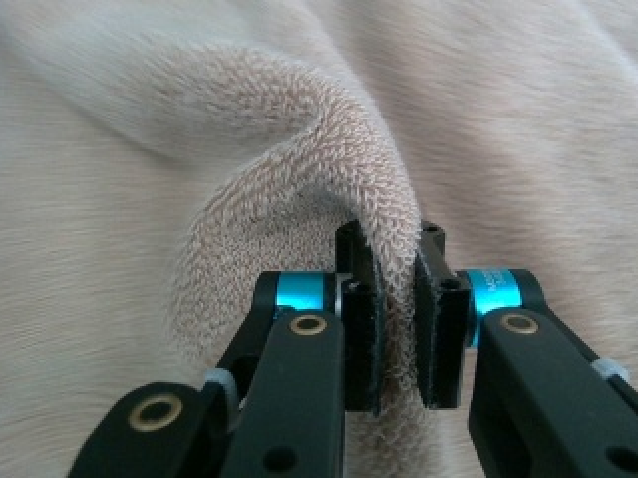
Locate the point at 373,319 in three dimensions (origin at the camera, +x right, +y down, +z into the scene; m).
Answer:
(0.010, 0.015, 0.080)

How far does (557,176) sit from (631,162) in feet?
0.096

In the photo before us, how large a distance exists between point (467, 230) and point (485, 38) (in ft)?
0.286

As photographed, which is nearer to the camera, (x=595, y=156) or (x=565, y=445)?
(x=565, y=445)

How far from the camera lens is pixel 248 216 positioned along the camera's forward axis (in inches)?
4.67

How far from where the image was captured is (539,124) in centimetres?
16.7

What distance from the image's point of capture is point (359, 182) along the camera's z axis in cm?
10.0

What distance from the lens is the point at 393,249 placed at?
94 millimetres

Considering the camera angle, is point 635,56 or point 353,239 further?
point 635,56

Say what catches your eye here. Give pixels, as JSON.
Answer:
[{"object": "towel", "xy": [318, 128]}]

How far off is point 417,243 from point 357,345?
2.8 cm

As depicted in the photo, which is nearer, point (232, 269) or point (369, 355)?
point (369, 355)

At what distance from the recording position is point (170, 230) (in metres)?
0.166

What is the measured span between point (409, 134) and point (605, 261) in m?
0.085

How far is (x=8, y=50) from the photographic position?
0.200 m

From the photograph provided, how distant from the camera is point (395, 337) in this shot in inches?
3.63

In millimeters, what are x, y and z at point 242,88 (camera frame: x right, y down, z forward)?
(-22, -43, 126)

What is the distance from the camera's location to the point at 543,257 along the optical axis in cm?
15.0
